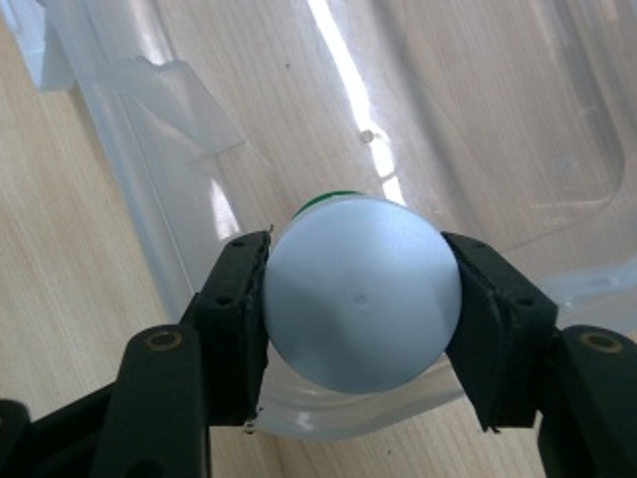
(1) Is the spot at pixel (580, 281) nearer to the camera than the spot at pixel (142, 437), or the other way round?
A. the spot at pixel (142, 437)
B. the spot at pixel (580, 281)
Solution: A
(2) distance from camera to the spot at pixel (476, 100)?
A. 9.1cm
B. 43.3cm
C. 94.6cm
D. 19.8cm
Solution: D
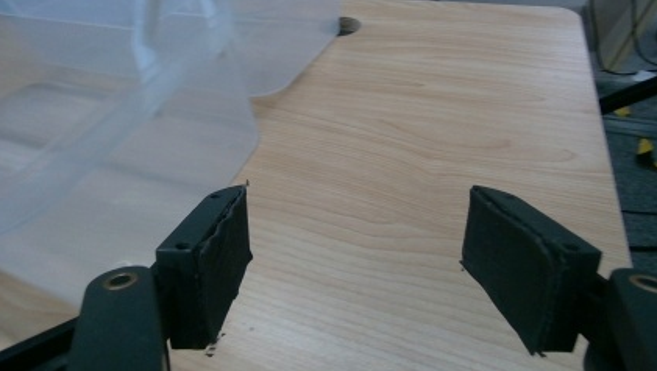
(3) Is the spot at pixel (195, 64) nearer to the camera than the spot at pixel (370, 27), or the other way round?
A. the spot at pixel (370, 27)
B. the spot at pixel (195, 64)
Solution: B
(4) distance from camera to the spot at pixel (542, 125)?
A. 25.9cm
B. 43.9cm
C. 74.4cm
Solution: A
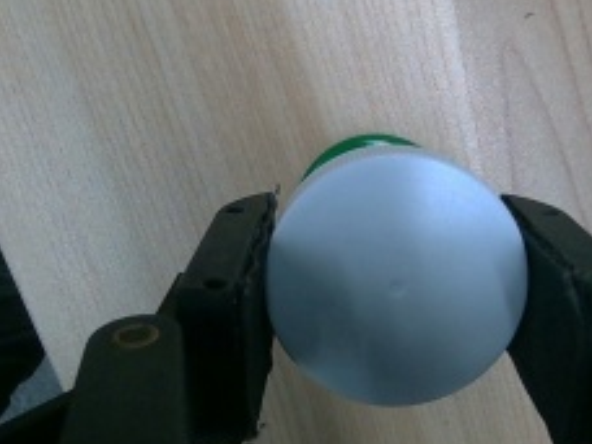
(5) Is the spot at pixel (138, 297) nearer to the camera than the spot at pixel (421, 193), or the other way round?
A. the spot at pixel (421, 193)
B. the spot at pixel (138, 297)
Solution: A
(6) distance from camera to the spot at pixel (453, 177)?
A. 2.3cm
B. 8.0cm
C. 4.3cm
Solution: B
